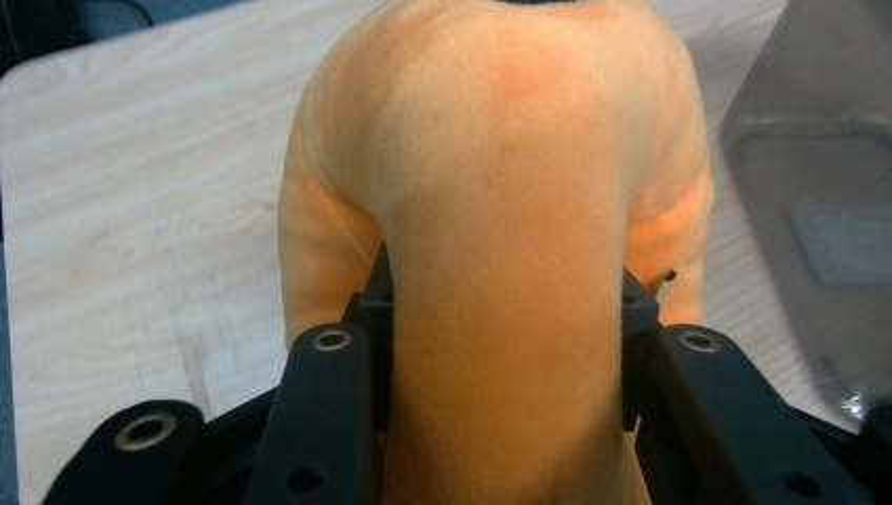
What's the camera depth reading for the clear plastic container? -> 0.293 m
